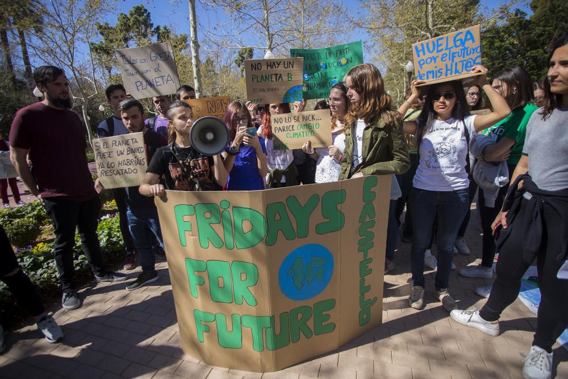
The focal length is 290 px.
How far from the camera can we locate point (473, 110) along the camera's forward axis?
3113 millimetres

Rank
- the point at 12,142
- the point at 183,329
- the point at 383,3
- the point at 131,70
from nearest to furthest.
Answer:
the point at 183,329 → the point at 12,142 → the point at 131,70 → the point at 383,3

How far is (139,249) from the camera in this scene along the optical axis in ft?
11.0

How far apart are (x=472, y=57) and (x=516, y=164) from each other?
143cm

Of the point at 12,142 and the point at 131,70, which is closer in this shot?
the point at 12,142

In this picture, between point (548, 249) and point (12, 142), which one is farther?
point (12, 142)

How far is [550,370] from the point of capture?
200 cm

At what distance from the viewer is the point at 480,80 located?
231 centimetres

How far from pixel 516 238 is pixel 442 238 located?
58cm

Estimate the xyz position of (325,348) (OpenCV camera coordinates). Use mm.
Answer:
(316, 1203, 2219)

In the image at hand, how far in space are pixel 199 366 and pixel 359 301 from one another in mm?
1308

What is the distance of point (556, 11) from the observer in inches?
834

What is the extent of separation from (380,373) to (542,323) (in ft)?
3.88

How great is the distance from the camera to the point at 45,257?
11.9ft

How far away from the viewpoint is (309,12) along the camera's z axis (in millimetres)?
14844

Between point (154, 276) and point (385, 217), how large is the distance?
8.93 feet

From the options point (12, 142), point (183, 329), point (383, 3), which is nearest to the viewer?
point (183, 329)

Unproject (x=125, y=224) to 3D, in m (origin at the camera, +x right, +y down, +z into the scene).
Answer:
(-2.12, 0.47, 3.90)

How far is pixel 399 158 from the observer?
2361 mm

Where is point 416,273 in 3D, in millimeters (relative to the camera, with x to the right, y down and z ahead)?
(1274, 810, 2812)

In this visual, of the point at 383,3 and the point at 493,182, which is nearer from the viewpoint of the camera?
the point at 493,182

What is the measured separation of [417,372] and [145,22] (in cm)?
5178

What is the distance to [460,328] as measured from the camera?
97.9 inches
